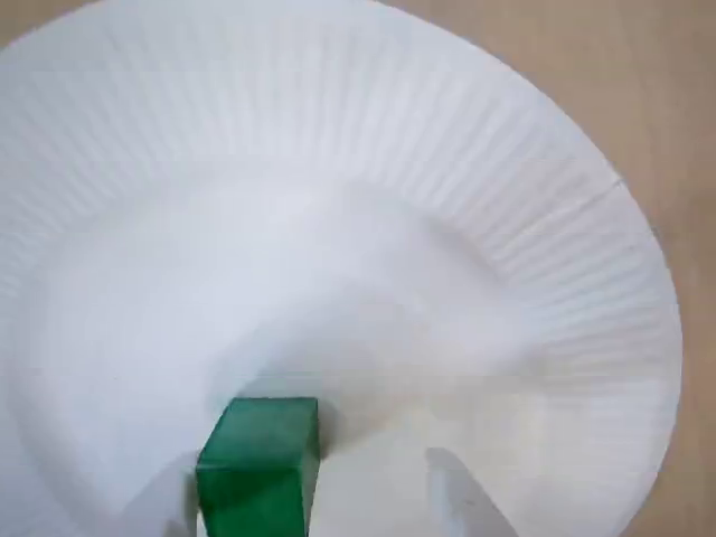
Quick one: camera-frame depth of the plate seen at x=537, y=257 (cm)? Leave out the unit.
8.4

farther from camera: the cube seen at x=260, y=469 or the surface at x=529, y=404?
surface at x=529, y=404

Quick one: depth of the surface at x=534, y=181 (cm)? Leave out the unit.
7.7

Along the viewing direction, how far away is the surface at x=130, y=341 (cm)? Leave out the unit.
9.3

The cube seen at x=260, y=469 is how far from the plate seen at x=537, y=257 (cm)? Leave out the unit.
7.3

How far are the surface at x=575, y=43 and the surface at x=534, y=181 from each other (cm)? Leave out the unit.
2.6

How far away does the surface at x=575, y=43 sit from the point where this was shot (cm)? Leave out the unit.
7.2

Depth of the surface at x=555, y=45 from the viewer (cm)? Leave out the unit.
7.3

